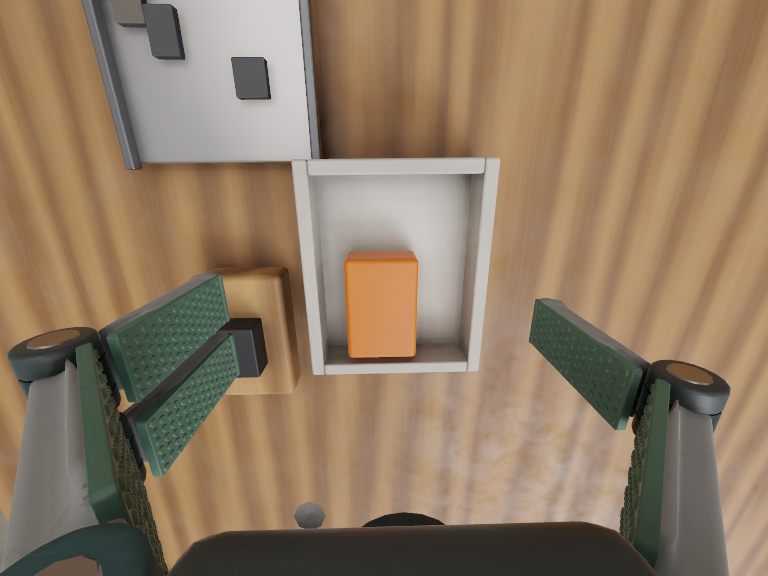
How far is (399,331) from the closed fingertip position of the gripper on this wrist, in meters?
0.10

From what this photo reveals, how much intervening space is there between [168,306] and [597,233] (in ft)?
1.17

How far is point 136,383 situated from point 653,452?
152mm

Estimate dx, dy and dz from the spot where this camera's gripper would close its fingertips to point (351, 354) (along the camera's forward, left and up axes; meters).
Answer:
(0.104, 0.028, -0.039)

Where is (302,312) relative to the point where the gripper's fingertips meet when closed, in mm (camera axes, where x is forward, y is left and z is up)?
(159, 85, -6)

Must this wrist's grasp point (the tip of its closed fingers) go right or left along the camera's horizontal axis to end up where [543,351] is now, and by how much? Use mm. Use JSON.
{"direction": "right", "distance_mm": 83}

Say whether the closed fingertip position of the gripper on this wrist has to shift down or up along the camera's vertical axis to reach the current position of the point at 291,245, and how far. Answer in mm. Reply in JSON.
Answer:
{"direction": "up", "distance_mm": 61}

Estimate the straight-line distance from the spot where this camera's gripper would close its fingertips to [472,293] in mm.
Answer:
118

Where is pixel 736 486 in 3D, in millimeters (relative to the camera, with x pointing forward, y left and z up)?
(436, -484, -273)

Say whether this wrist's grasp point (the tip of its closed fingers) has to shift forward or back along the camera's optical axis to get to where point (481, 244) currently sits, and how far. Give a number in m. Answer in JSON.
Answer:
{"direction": "forward", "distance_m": 0.073}

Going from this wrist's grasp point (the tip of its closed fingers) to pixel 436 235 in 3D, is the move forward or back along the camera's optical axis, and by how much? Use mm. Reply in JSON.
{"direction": "forward", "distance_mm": 105}

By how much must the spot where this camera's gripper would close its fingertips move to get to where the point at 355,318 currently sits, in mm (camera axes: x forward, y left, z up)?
(92, 23, -6)

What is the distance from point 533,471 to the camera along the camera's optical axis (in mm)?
418

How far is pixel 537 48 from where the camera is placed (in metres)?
0.26

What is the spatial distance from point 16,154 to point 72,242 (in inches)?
3.19

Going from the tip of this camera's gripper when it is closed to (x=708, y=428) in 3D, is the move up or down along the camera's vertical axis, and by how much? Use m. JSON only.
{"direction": "down", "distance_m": 0.021}

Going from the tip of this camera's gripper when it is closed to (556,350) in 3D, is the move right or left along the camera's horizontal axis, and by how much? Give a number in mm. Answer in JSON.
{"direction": "right", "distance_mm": 83}

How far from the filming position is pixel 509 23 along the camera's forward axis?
0.25m

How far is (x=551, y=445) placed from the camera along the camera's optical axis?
404mm

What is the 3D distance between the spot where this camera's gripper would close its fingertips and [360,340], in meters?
0.10
